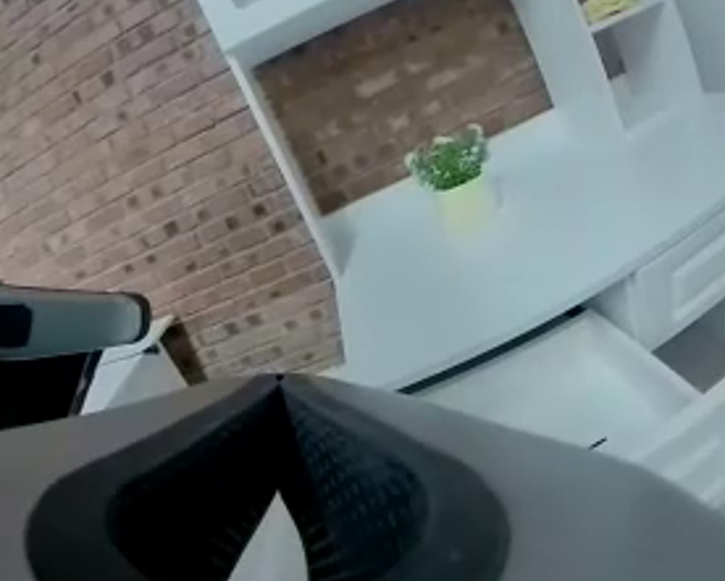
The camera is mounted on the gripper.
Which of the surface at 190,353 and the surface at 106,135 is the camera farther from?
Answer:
surface at 190,353
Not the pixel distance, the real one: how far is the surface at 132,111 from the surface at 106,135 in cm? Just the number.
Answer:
11.0
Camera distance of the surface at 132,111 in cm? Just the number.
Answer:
88.5
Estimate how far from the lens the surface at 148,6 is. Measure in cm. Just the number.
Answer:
77.1
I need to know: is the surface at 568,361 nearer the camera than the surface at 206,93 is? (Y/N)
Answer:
Y
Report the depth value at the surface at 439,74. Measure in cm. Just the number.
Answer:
95.1
